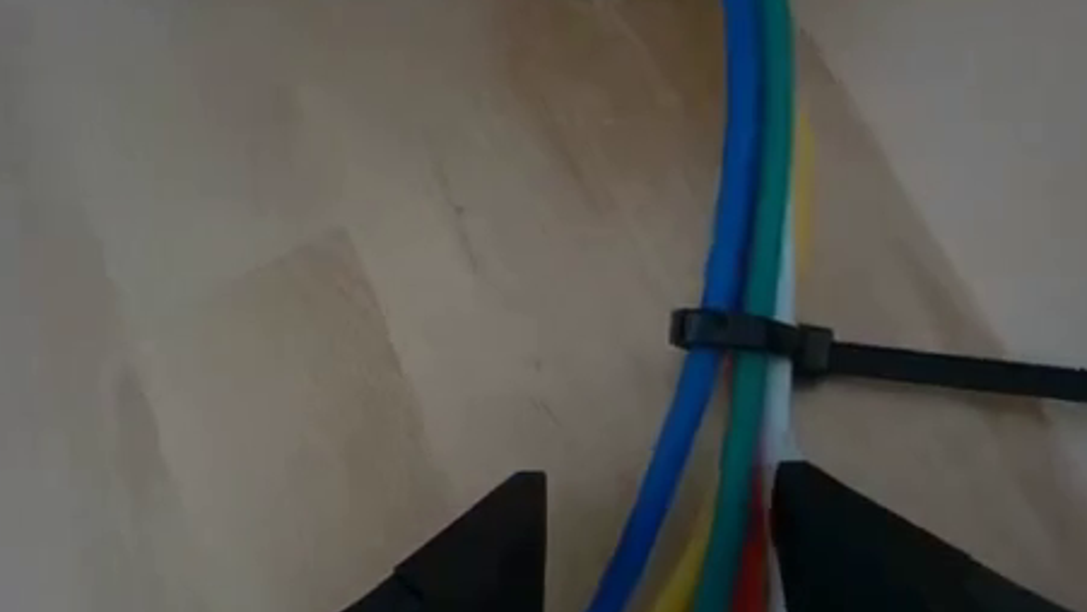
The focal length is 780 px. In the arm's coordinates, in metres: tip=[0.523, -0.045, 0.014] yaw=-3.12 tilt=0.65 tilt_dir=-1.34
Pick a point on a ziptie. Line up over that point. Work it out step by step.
Ziptie: at (753, 338)
Where the gripper would land: (658, 508)
Gap right in the image: about 0.014 m
Gap up in the image: about 0.023 m
Image right, in the arm's axes = (cos(yaw), sin(yaw)) = (cos(-3.12), sin(-3.12)) = (-1.000, -0.022)
Image up, in the arm's axes = (-sin(yaw), cos(yaw)) = (0.022, -1.000)
Move = gap right * image right + gap up * image up = 0.014 * (-1.000, -0.022) + 0.023 * (0.022, -1.000) = (-0.013, -0.023) m
New position = tip + move = (0.523, -0.045) + (-0.013, -0.023) = (0.510, -0.068) m
Length of the move = sqrt((-0.013)^2 + (-0.023)^2) = 0.026 m
Lined up to begin with (within 0.02 m)? 0.026 >= 0.02, so no
